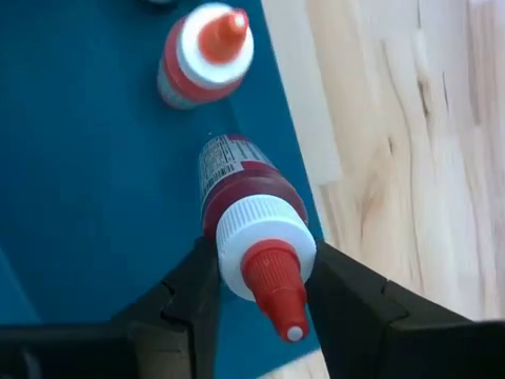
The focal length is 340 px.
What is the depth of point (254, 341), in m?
0.211
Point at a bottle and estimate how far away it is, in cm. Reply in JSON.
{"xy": [208, 52], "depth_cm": 11.9}
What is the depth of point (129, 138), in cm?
21.6
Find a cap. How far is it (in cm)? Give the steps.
Location: (268, 264)
Edges: (261, 241), (295, 341)
Size in the image = √((295 - 261)² + (341 - 241)²) = 106 px
Real size ≈ 2.5 cm
Depth = focal length · real size / size in the image = 340 · 2.5 / 106 = 8.0 cm
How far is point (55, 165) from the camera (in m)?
0.208
